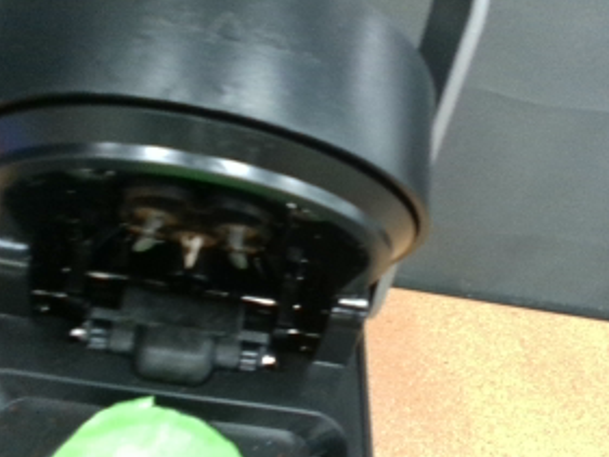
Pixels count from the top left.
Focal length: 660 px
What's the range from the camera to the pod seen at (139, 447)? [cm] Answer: roughly 17.4cm
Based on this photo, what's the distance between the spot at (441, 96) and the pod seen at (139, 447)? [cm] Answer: roughly 12.0cm
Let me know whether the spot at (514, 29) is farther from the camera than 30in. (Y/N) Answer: N
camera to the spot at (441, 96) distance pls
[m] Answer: roughly 0.169m
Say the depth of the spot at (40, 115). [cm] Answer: roughly 11.4cm
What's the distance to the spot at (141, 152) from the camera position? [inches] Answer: roughly 4.4in
